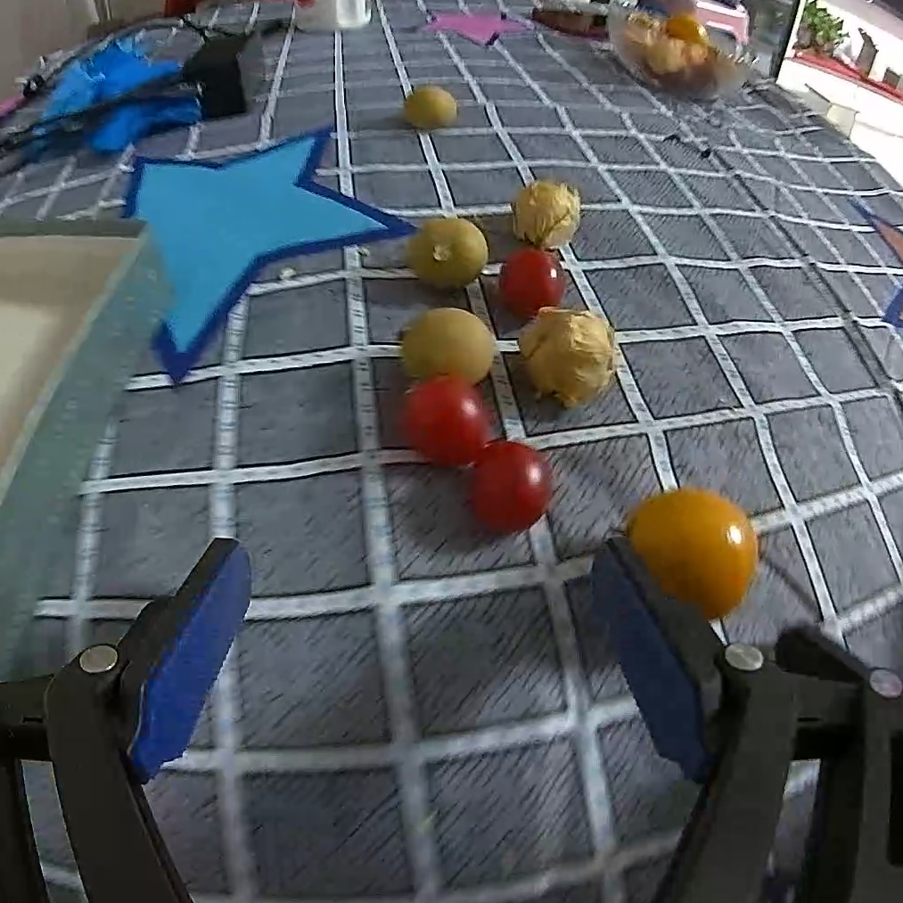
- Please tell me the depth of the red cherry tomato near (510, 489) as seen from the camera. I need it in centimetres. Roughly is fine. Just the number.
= 13
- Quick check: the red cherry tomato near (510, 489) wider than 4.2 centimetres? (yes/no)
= no
